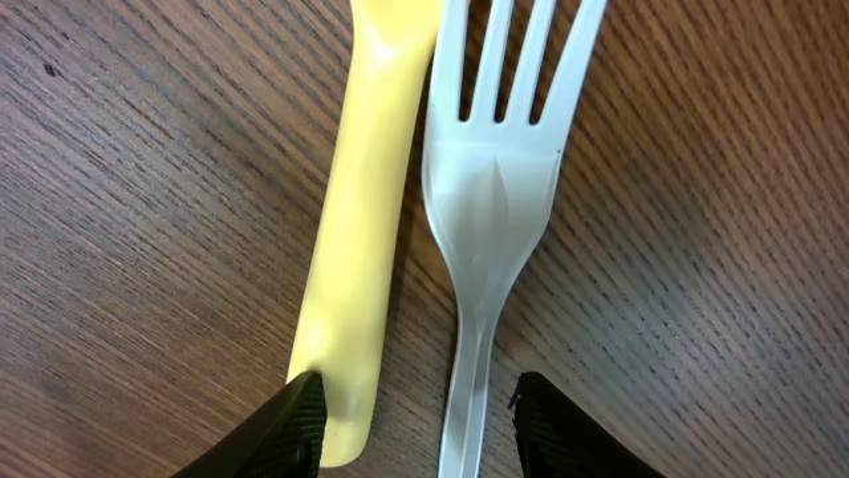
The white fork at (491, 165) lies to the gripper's right.
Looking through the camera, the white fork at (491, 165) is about 84 millimeters away.
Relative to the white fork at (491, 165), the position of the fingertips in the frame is lower.
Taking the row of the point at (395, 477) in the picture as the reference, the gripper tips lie above it.
